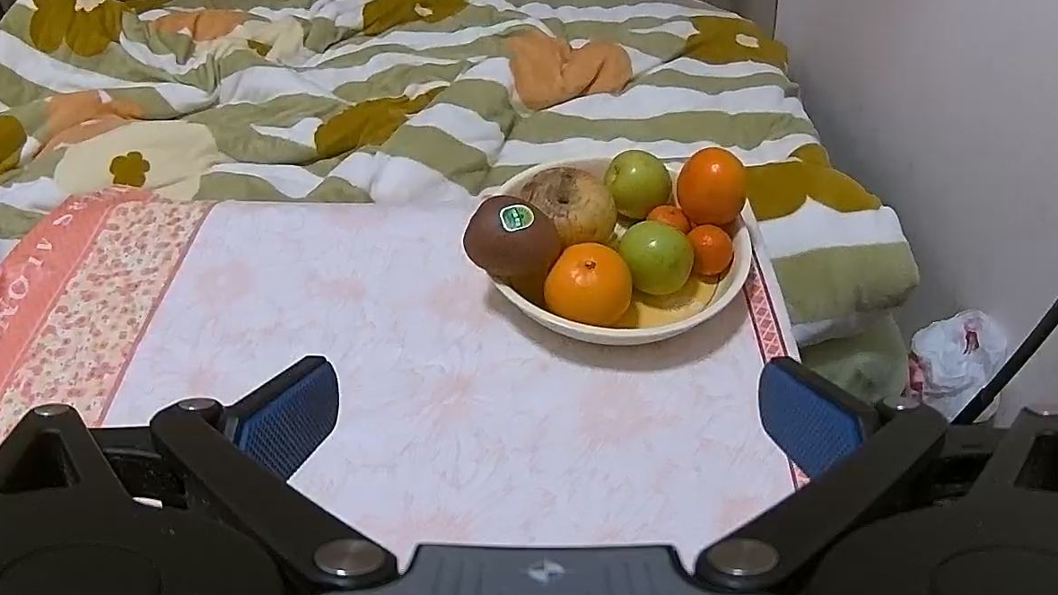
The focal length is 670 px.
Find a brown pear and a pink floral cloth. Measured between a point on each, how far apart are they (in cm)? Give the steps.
Brown pear: at (570, 203), depth ≈ 47.3 cm
Pink floral cloth: at (399, 336), depth ≈ 45.3 cm
Gap across the image ≈ 15.0 cm
Depth gap = 47.3 - 45.3 = 2.0 cm
Total distance = √(gap across the image² + depth gap²) = √(15.0² + 2.0²) = 15.1 cm
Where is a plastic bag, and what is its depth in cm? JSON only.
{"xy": [956, 354], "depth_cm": 75.1}
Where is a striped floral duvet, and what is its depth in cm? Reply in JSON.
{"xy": [319, 102], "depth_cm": 103.5}
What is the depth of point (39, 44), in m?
1.048
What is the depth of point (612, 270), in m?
0.431
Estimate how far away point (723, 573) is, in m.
0.055
